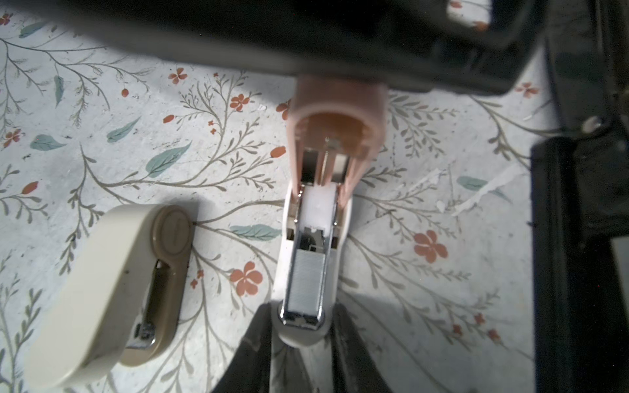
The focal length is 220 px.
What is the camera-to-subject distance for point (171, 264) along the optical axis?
0.104 metres

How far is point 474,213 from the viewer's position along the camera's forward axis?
0.105 metres

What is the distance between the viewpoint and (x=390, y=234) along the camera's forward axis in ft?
0.350

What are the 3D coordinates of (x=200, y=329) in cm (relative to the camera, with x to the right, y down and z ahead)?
(-4.8, 6.1, 10.4)

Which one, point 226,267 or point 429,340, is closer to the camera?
point 429,340

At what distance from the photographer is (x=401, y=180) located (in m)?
0.115

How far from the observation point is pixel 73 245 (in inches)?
5.08

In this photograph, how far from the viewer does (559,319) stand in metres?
0.083

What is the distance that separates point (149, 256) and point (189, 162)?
2.39 inches

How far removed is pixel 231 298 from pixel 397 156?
10.9 cm

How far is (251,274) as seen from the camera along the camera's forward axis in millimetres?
109

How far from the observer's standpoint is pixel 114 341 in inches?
3.10

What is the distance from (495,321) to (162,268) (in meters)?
0.147

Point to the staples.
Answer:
(305,282)

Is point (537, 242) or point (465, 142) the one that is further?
point (465, 142)

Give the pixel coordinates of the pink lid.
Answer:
(340, 105)

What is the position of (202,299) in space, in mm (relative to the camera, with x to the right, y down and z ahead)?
(-49, 50, 109)

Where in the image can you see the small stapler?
[314,204]

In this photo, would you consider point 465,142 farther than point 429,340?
Yes

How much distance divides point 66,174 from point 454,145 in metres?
0.241

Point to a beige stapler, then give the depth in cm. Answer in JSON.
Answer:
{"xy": [102, 289], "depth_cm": 7.9}
